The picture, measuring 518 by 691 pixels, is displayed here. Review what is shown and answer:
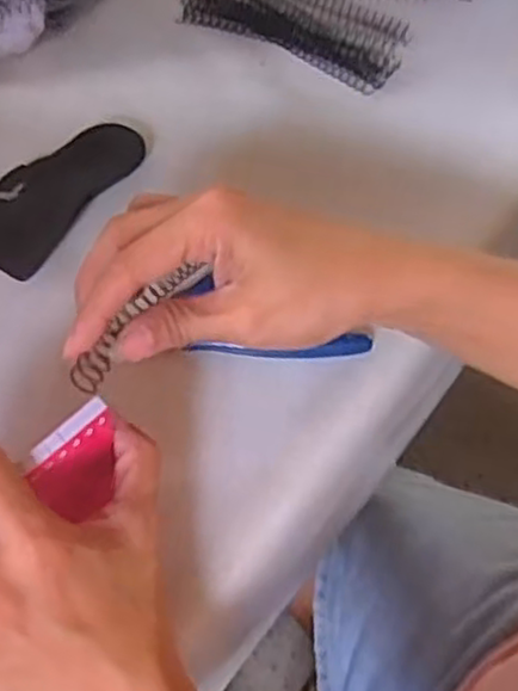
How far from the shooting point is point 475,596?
19.79 inches

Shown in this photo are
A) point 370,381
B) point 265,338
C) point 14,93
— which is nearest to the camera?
point 265,338

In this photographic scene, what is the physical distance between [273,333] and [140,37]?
31.4 centimetres

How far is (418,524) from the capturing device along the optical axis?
0.560 meters

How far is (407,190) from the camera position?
1.648 feet

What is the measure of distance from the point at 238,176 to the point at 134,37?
0.136 m

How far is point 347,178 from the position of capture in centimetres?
50.2

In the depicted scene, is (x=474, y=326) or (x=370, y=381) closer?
(x=474, y=326)

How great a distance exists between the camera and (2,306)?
1.402 feet

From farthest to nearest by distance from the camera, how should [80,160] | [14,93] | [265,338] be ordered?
[14,93] > [80,160] > [265,338]

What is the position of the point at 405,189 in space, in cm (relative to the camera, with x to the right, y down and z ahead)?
(8.6, -9.5, 50.2)

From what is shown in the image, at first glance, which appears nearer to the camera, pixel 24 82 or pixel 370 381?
pixel 370 381

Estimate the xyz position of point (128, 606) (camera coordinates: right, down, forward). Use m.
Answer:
(-0.047, 0.093, 0.294)

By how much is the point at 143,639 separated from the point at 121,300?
0.123m

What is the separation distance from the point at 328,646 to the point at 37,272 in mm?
317

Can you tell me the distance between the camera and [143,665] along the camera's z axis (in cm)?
28.9

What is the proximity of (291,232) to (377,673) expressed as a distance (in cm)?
31.0

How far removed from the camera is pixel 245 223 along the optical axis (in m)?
0.308

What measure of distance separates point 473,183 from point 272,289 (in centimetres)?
23.7

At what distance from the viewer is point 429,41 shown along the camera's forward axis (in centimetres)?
55.5

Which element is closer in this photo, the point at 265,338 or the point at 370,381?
the point at 265,338

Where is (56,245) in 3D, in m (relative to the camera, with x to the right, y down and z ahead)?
(-0.113, -0.056, 0.446)

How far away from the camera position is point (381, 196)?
1.648 feet
